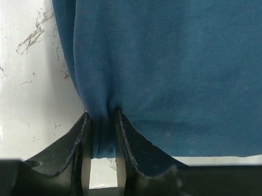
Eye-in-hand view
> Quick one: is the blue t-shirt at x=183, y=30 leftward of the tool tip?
no
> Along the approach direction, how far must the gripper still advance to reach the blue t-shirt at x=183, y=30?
0.036 m
